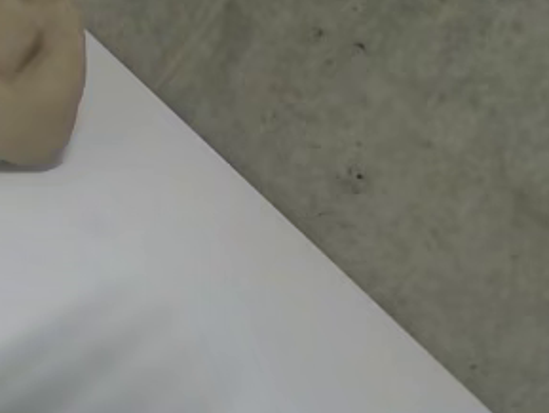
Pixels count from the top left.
what is distance of the surface at [422, 353] to the camera
Answer in centimeters. Use a full sentence. -> The depth at the surface at [422, 353] is 68.6 centimetres.
What's the distance from my viewpoint to the surface at [523, 326] in centimeters? Use a full sentence. -> The distance from the camera to the surface at [523, 326] comes out to 68.2 centimetres.
Calculate the distance from the surface at [422, 353] to the surface at [492, 389]. Answer in centimeters. Use a full sentence. -> In the real scene, the surface at [422, 353] and the surface at [492, 389] are separated by 7.3 centimetres, point to point.
